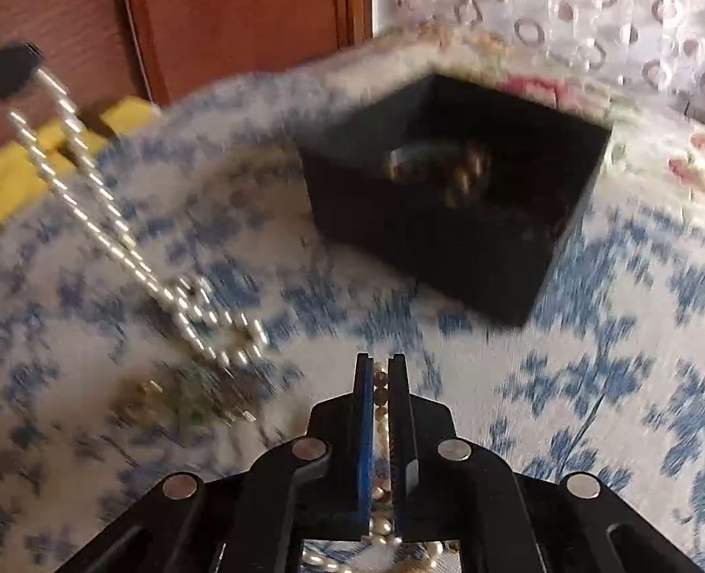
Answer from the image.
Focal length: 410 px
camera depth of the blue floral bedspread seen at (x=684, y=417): 137 mm
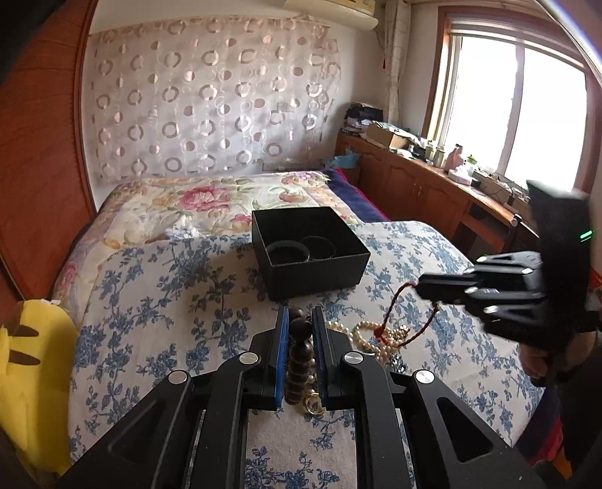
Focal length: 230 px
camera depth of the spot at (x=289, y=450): 144 mm
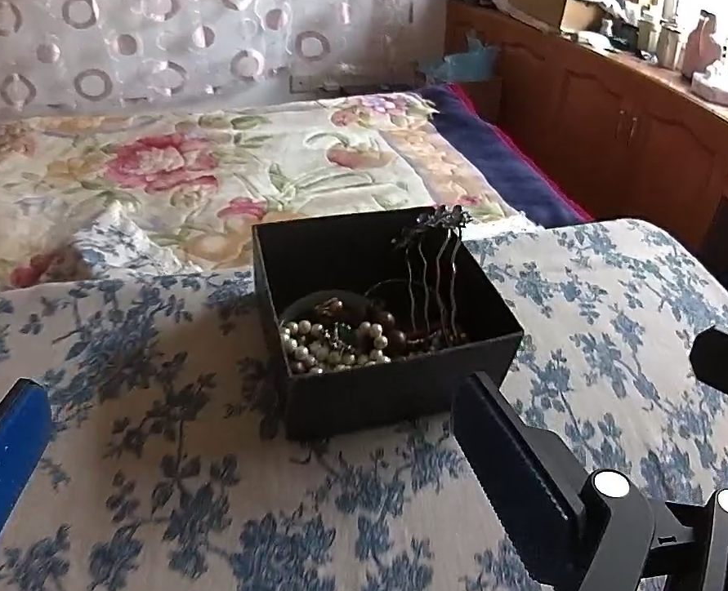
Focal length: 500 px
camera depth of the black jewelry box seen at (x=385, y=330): 290 mm
